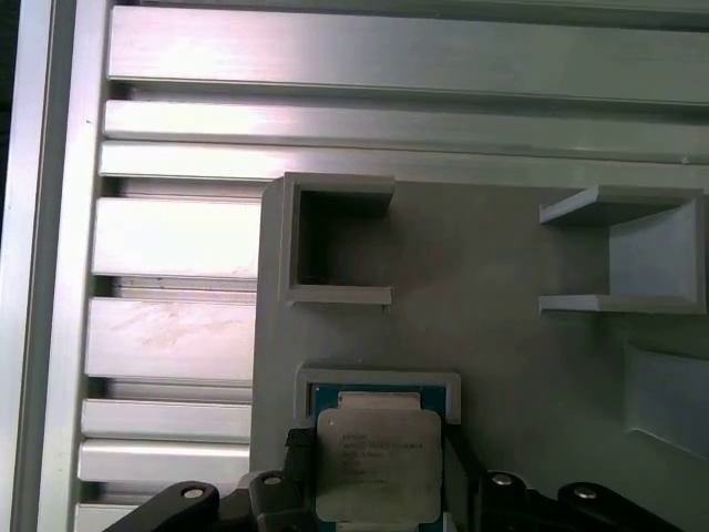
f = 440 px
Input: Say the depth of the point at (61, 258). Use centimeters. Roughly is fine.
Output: 17 centimeters.
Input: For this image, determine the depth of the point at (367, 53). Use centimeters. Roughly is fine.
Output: About 18 centimeters from the camera.
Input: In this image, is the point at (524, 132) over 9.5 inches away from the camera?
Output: No.
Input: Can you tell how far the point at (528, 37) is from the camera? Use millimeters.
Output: About 181 millimeters.
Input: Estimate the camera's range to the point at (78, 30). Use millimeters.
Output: The point at (78, 30) sits about 179 millimeters away.
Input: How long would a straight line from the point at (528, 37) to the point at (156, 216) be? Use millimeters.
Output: Roughly 169 millimeters in a straight line.
